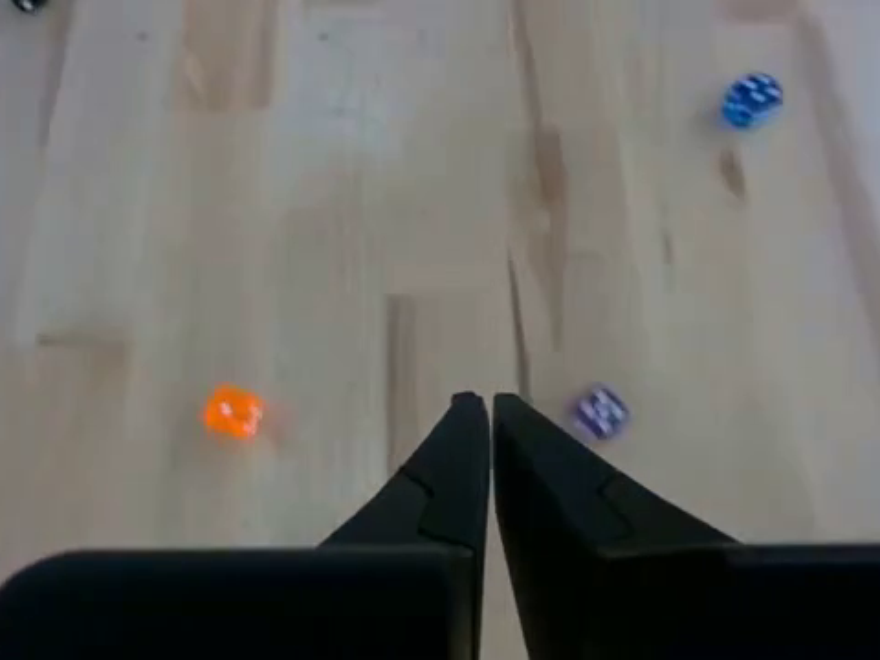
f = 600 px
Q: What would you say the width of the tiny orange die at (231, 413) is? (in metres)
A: 0.018 meters
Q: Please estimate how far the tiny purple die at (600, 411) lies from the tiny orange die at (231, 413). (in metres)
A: 0.115 meters
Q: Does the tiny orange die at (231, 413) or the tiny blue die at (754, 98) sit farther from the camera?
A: the tiny blue die
